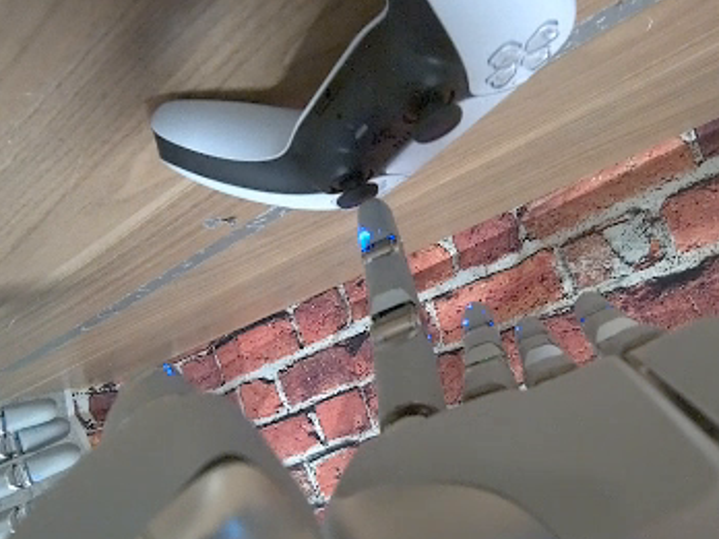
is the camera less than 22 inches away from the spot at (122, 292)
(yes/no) yes
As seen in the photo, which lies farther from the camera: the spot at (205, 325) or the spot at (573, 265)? the spot at (205, 325)
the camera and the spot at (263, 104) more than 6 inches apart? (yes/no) yes
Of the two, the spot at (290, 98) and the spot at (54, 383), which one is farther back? the spot at (54, 383)
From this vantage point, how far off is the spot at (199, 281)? about 18.0 inches
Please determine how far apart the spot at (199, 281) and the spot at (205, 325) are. about 8.2 inches
